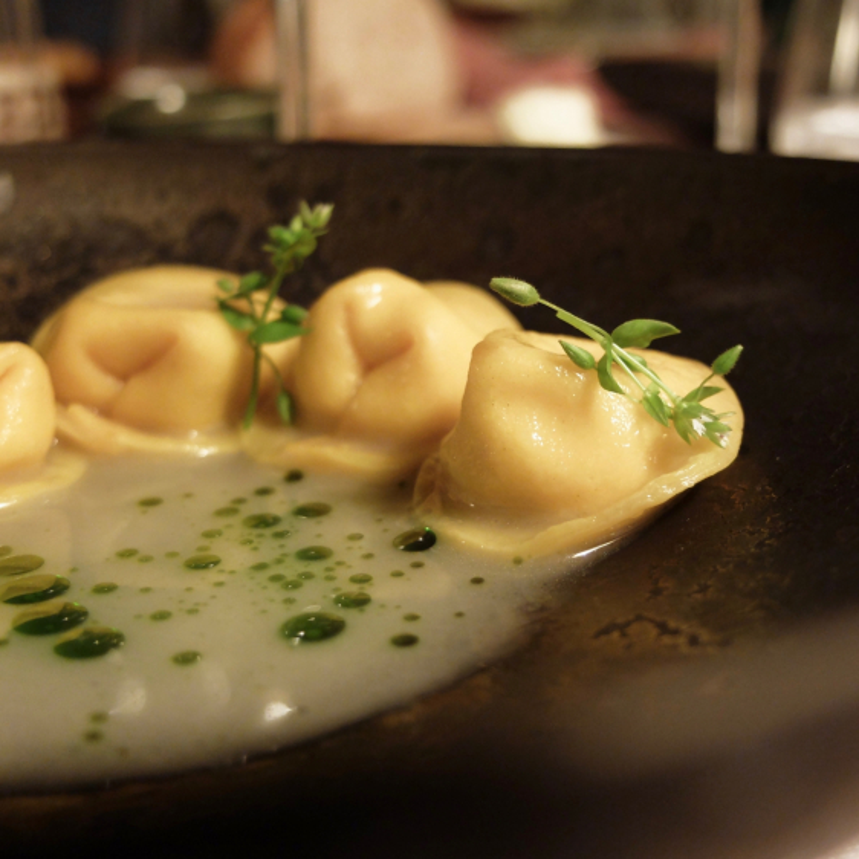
Could you check if the pasta dumpling at (561, 451) is closer to the camera than 5 inches?
(1) Yes
(2) No
(2) No
Is the microgreen sprig at (636, 366) less than 7 inches away from where the picture was taken?
(1) Yes
(2) No
(2) No
Please compare the surface at (356, 216) and the green oil swirl at (49, 618) and say which is nearer to the camera.
(1) the surface at (356, 216)
(2) the green oil swirl at (49, 618)
(2) the green oil swirl at (49, 618)
